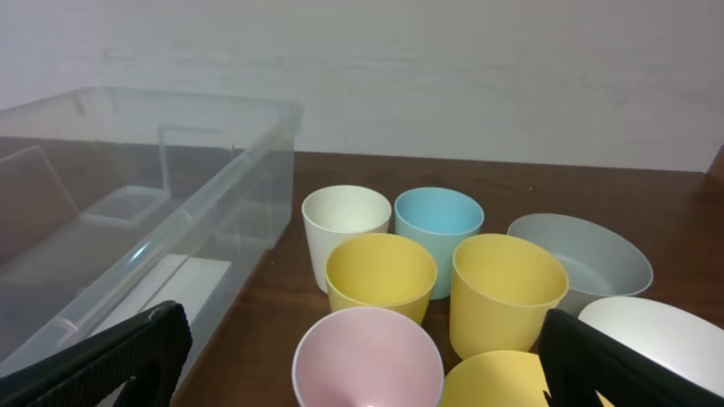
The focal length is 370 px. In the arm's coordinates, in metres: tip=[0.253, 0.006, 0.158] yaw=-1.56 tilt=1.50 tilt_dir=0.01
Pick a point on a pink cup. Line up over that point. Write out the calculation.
Pink cup: at (368, 362)
Spot straight below the gripper: below the image
Error right in the image ≈ 0.004 m
Error up in the image ≈ 0.087 m
Image right, in the arm's axes = (cos(yaw), sin(yaw)) = (cos(-1.56), sin(-1.56)) = (0.011, -1.000)
Image up, in the arm's axes = (-sin(yaw), cos(yaw)) = (1.000, 0.011)
Move = error right × image right + error up × image up = 0.004 × (0.011, -1.000) + 0.087 × (1.000, 0.011) = (0.087, -0.003) m
Goal = tip + move = (0.253, 0.006) + (0.087, -0.003) = (0.340, 0.003) m
Length of the move = √(0.087² + (-0.003)²) = 0.087 m
Lined up to begin with (within 0.02 m)? 0.087 ≥ 0.02, so no
